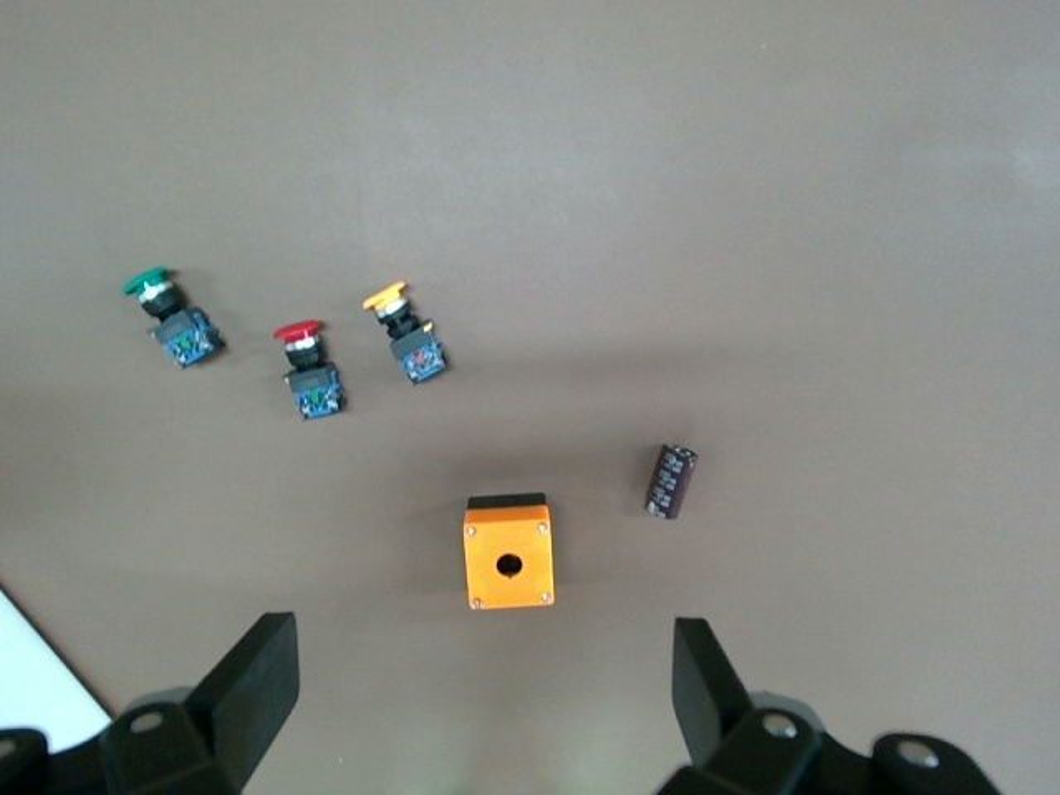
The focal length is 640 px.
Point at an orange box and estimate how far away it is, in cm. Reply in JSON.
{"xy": [505, 525], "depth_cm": 52.8}
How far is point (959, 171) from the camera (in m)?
0.535
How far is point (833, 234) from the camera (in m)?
0.543
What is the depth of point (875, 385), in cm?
57.5
